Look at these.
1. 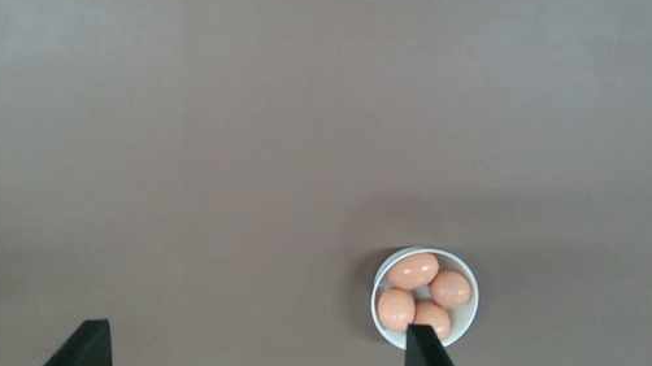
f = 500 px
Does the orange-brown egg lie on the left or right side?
right
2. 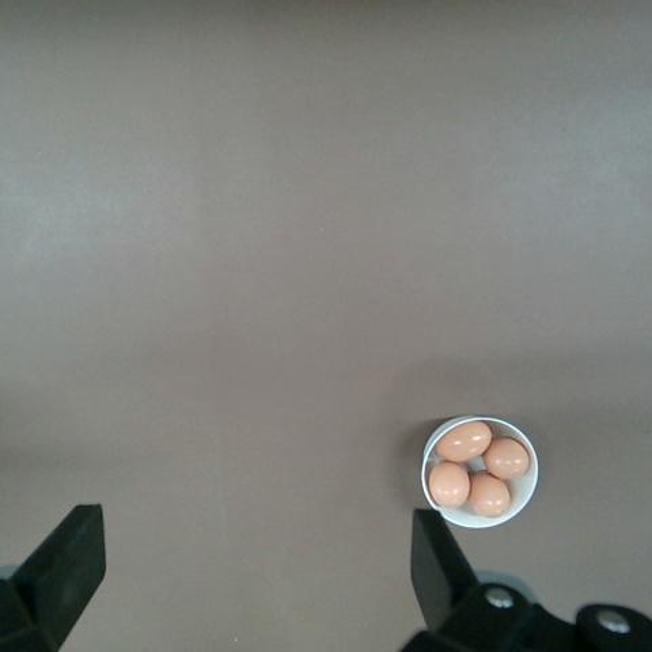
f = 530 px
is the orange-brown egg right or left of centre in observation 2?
right
